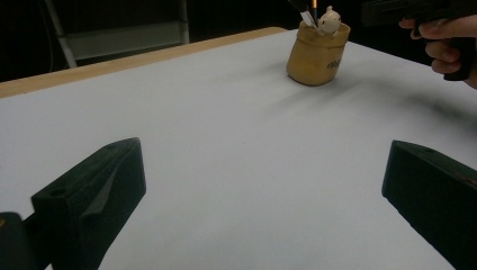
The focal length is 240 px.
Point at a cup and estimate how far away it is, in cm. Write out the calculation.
Position in the image: (318, 48)
Edge pixels: (293, 44), (340, 59)
Size in pixels = √((340 - 293)² + (59 - 44)²) = 49 px
Real size ≈ 7.2 cm
Depth = focal length · real size / size in pixels = 240 · 7.2 / 49 = 35.3 cm
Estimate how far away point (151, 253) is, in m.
0.163
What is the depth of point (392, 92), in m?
0.369
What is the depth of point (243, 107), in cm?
31.3
